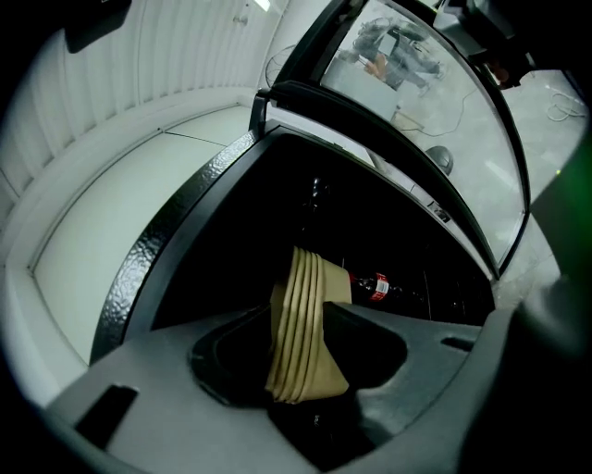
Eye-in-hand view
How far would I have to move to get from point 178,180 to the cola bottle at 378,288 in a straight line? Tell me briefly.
Estimated: 119.5 cm.
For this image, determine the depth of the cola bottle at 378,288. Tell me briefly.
Estimated at 23.5 cm.
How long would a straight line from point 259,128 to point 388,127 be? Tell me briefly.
Roughly 14.9 cm in a straight line.
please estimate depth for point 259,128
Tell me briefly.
I'd estimate 13.7 cm.
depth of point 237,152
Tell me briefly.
Roughly 10.3 cm from the viewpoint.
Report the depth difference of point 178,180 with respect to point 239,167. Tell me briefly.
Point 178,180 sits 65.5 cm further back.
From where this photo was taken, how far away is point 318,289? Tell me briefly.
13.2 cm, roughly.
